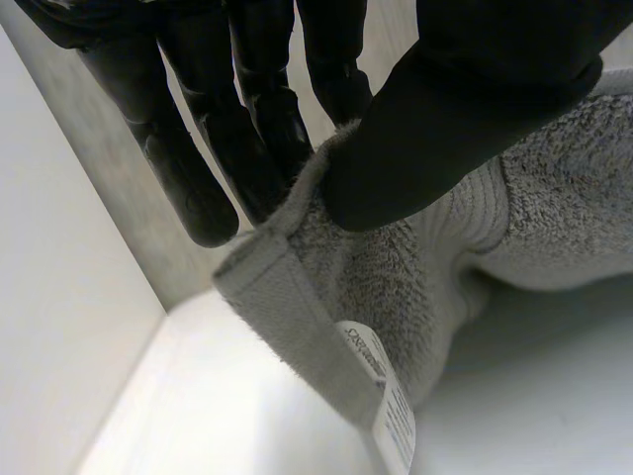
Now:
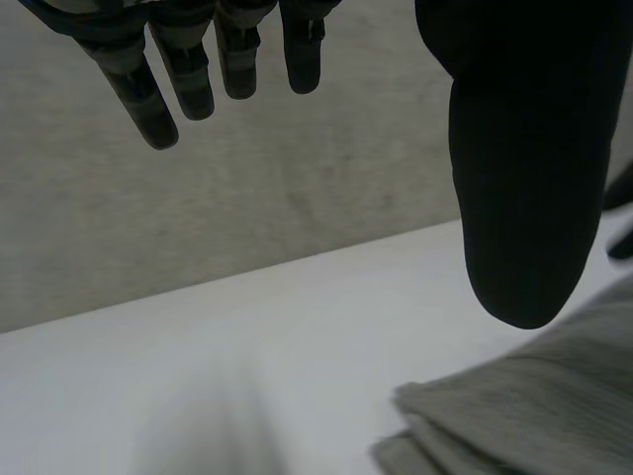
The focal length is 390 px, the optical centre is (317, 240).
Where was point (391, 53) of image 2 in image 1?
out of view
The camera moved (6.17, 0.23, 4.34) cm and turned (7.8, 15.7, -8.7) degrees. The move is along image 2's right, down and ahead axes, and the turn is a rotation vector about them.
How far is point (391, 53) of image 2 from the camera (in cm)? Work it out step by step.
In image 1: out of view, so can't triangulate
Estimated depth: about 71.4 cm
